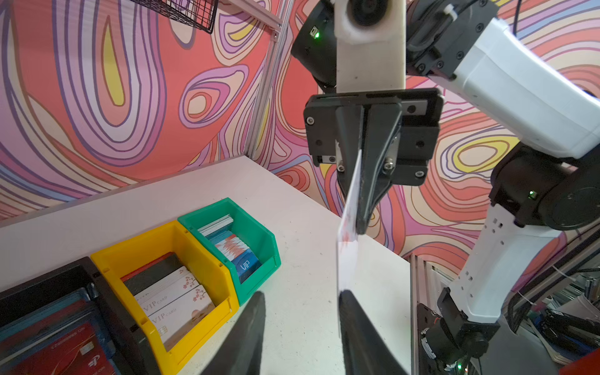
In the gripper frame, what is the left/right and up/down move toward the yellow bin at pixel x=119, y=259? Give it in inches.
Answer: The in-plane displacement from the gripper axis to the yellow bin at pixel x=119, y=259 amounts to 10.9 in to the left and 6.0 in down.
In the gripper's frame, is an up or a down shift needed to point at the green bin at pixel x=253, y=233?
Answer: To aim directly at the green bin at pixel x=253, y=233, the end effector must shift, in its own frame, down.
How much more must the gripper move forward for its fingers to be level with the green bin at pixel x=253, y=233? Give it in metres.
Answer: Roughly 0.304 m.
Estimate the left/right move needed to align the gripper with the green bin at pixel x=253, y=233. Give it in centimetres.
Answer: About 10.5 cm to the left, I think.
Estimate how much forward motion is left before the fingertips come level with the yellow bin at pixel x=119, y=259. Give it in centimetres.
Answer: 17.5 cm.
